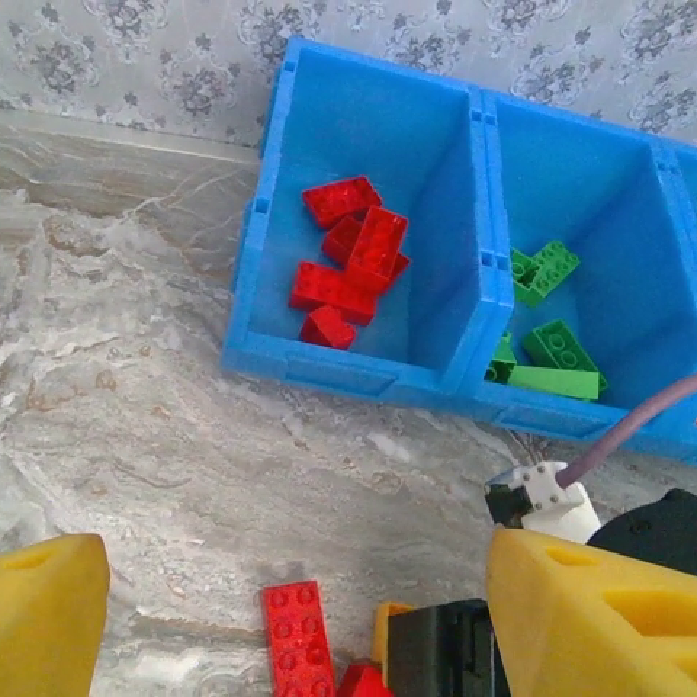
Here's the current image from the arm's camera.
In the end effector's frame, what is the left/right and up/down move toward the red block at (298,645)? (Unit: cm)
The alignment correction needed for the red block at (298,645) in the tool frame is 0.3 cm to the right and 21.0 cm down.
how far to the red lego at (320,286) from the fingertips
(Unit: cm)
My estimate: 34.2 cm.
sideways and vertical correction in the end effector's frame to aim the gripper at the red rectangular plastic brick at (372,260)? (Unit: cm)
Shift 5.7 cm to the right and 5.0 cm down.
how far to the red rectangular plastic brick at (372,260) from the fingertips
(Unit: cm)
My estimate: 34.8 cm.
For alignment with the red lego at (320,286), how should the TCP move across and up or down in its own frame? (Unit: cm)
In the tool frame, pointing the fingers straight at the red lego at (320,286) calls for a shift of 1.9 cm to the right and 6.9 cm down.
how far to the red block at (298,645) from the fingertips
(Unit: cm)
My estimate: 25.4 cm.
